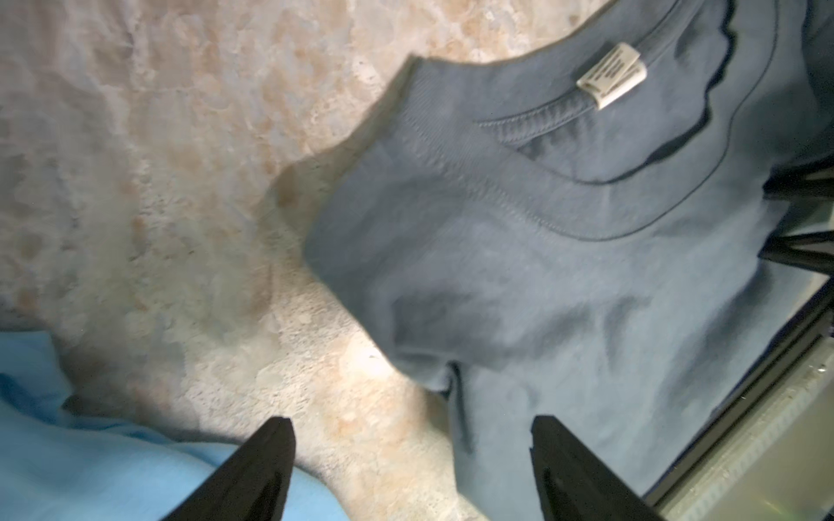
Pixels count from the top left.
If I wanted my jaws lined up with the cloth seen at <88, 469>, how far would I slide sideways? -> Left by 10.6 cm
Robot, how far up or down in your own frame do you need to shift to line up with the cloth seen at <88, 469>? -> Down by 1.2 cm
